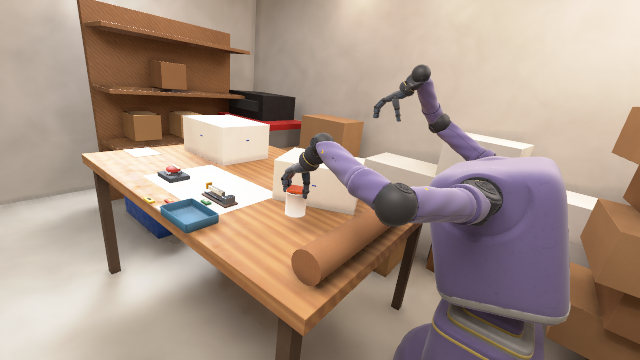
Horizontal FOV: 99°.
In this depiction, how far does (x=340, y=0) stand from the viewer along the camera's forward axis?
289.3 centimetres

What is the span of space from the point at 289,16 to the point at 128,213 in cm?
275.8

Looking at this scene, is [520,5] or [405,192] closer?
[405,192]

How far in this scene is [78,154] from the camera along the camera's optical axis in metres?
2.61

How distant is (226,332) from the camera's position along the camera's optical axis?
140.6cm

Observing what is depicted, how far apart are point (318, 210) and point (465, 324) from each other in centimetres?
66.5

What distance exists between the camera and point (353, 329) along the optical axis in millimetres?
1512

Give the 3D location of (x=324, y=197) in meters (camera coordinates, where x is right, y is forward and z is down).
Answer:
(0.019, 1.151, 0.073)

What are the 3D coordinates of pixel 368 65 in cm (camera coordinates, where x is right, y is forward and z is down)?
(49.7, 284.2, -117.3)

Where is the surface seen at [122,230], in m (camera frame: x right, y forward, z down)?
(-1.533, 2.153, 0.392)

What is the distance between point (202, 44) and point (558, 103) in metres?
2.90

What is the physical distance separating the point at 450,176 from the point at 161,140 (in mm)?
2583

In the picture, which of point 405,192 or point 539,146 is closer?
point 405,192

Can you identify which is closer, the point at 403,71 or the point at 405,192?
the point at 405,192

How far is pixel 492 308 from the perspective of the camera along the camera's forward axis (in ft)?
2.73

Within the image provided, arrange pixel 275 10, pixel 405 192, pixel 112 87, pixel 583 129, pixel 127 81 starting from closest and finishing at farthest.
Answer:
1. pixel 405 192
2. pixel 583 129
3. pixel 112 87
4. pixel 127 81
5. pixel 275 10

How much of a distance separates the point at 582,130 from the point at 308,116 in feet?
7.03

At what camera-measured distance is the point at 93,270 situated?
171.2cm

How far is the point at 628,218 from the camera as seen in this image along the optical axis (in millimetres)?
1133

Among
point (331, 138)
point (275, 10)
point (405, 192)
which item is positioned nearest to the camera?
point (405, 192)

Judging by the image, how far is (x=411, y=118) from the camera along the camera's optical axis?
2.68 meters

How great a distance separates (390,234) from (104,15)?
271.6 centimetres

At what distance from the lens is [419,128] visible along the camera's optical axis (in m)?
2.65
